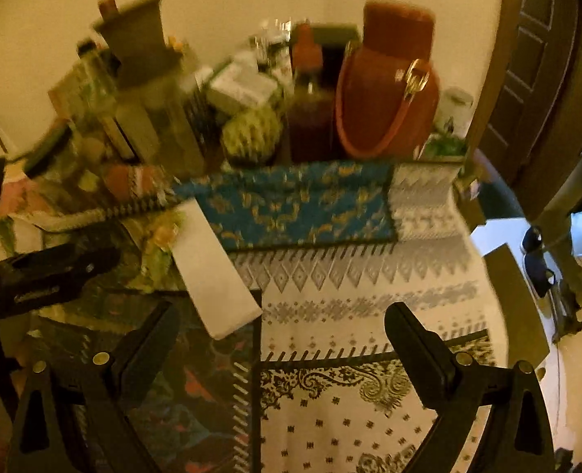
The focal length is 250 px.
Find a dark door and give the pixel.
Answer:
(534, 67)

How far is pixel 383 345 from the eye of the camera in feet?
0.649

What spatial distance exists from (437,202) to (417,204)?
0.093 ft

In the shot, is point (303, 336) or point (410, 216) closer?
point (303, 336)

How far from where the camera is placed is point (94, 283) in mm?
257

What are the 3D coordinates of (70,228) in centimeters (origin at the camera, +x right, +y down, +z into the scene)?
(-32.0, -1.1, 26.4)

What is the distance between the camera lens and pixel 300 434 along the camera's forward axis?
0.164m

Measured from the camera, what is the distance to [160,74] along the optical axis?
8.05 inches

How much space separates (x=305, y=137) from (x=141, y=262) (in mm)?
240

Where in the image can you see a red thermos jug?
[386,87]

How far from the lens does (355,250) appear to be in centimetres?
24.9

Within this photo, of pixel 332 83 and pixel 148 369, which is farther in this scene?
pixel 332 83

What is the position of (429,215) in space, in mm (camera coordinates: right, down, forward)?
(161, -24, 261)

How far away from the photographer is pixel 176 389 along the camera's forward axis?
190mm

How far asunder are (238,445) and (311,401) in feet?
0.257

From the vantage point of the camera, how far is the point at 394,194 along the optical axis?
0.274 m

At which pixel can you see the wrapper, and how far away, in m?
[160, 239], 0.242 m

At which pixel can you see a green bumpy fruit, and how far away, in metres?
[251, 137], 0.288 metres

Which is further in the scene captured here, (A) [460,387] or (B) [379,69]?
(B) [379,69]

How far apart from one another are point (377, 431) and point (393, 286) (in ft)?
0.453

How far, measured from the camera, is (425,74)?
0.166 m
